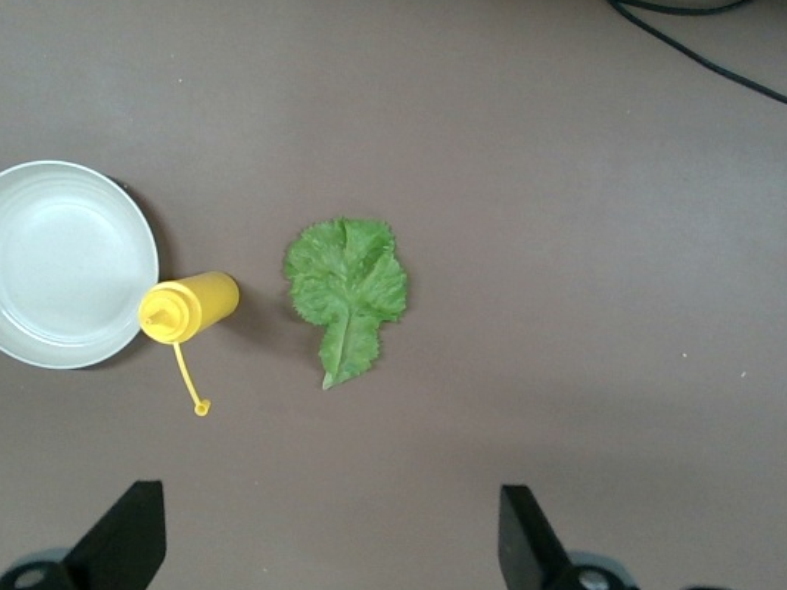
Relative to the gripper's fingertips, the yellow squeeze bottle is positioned 0.131 m to the left, 0.016 m up and 0.263 m forward.
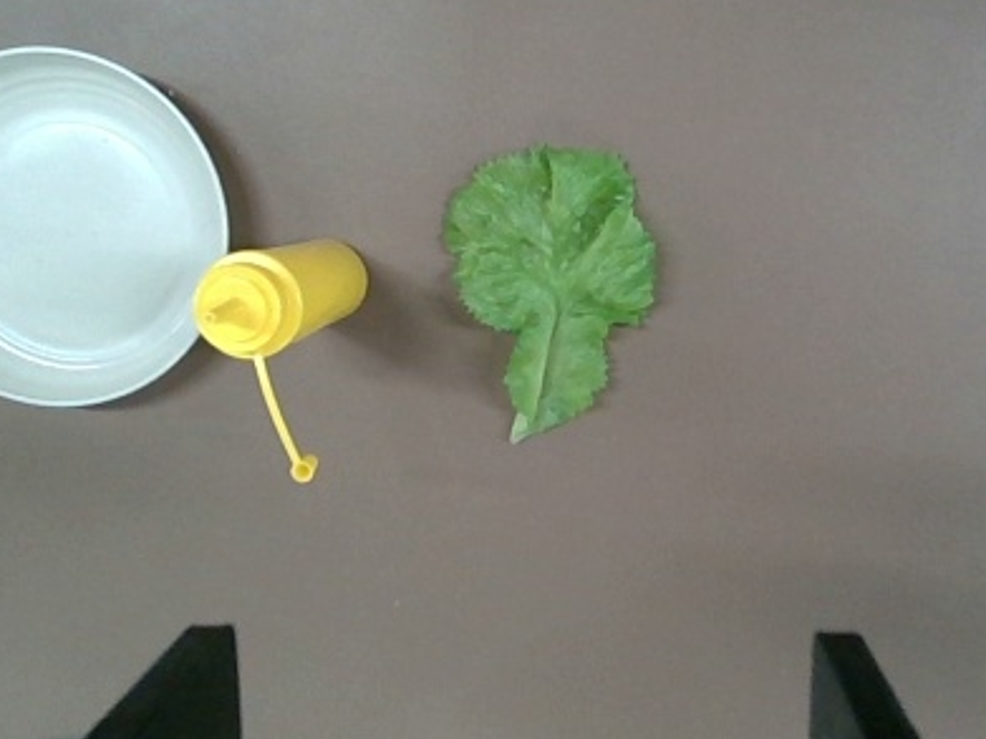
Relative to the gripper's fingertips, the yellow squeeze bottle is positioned 0.133 m to the left, 0.031 m up and 0.261 m forward.
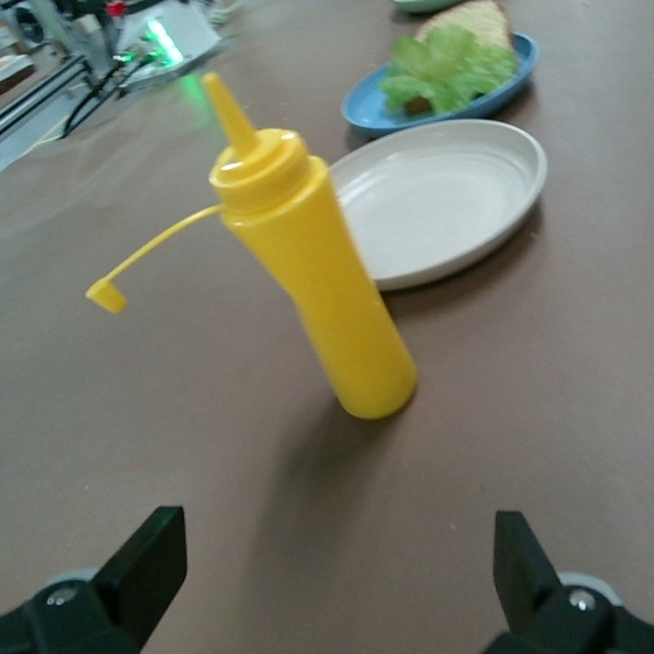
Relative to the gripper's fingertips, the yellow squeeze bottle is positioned 0.028 m to the left, 0.107 m up and 0.046 m forward.
